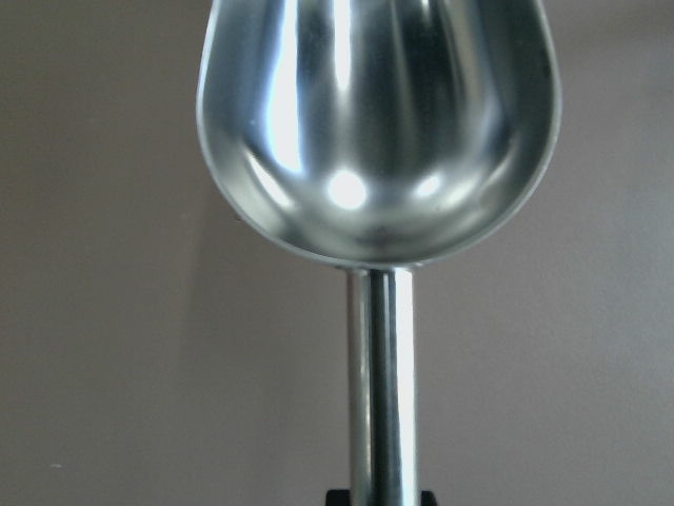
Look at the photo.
Question: The spot at (588, 298) closer than 10 cm to the lens?
Answer: Nope

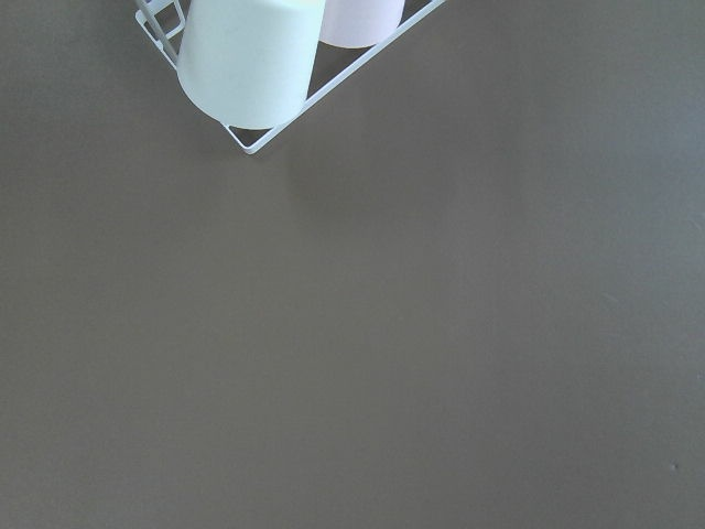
Question: The spot at (396, 229) closer than 80 cm to the lens?
Answer: Yep

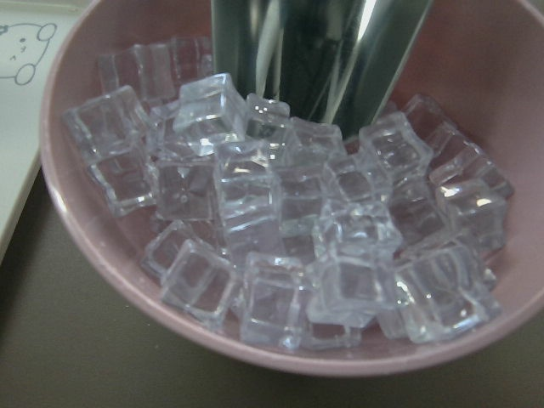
Question: The spot at (14, 133) closer than 44 cm to the lens?
Answer: Yep

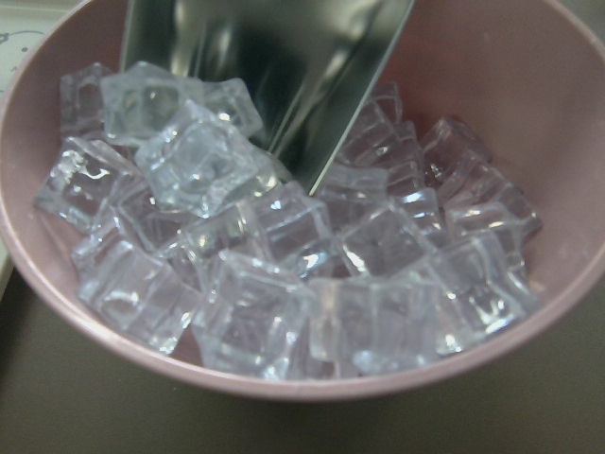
Question: The spot at (267, 45) closer than 43 cm to the lens?
Answer: Yep

